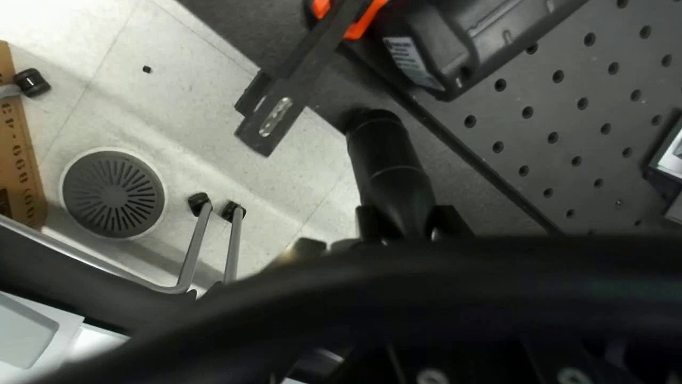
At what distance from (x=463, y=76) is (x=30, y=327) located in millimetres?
389

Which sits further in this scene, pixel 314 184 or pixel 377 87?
pixel 314 184

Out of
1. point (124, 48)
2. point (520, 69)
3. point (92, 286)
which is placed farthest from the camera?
point (124, 48)

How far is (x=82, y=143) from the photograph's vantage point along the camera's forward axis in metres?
0.908

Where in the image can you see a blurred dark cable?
(372, 288)

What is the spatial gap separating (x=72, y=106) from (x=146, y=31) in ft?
0.789

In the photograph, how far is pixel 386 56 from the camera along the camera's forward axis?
0.199m

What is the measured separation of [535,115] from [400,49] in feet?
0.340

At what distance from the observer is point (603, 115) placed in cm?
23.9

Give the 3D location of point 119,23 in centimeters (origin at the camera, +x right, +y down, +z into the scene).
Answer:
(-47.6, -36.3, 84.0)

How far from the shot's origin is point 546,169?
0.801 ft

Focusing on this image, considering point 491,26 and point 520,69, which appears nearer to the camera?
point 491,26

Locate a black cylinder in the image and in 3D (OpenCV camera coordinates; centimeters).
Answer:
(389,160), at (2.2, -1.4, 17.6)

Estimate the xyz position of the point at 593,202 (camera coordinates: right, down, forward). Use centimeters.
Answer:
(16.7, 0.7, 25.8)

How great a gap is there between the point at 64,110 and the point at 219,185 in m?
0.373

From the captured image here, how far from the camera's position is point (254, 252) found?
3.565 ft

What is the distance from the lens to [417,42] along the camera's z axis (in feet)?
0.542

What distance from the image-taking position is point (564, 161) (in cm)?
24.4

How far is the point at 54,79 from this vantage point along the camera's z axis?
855mm
